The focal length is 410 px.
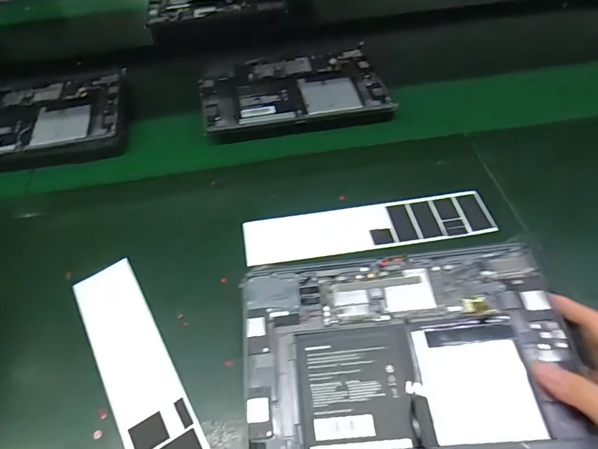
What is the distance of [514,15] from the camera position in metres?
0.837

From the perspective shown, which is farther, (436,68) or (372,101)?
(436,68)

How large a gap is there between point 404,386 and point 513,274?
0.453 feet

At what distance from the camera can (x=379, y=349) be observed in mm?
340

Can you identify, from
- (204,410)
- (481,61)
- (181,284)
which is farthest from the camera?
(481,61)

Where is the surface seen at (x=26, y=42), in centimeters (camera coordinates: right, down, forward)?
(-70.6, -47.1, 101.0)

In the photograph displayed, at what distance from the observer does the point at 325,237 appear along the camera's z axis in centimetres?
45.2

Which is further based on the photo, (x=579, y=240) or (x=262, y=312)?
(x=579, y=240)

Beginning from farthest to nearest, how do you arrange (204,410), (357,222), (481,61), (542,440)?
(481,61) > (357,222) > (204,410) > (542,440)

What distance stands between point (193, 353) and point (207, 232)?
136 millimetres

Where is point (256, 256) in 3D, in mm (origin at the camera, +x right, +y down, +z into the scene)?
(-46, 34, 433)

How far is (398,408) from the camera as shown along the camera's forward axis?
12.28 inches

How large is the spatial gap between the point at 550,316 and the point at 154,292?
35.5 centimetres

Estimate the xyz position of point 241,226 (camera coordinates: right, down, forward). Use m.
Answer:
(-0.065, 0.002, 0.454)

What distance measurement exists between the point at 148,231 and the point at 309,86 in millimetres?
308

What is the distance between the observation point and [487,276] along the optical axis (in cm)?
36.5

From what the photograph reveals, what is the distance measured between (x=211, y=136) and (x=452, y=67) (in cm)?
64.3

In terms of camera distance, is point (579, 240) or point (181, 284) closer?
point (181, 284)

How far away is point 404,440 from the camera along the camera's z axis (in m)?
0.300

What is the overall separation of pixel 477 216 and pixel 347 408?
0.264 meters

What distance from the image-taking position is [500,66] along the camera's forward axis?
0.885 m

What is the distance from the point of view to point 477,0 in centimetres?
83.8

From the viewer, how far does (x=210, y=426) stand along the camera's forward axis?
336 mm
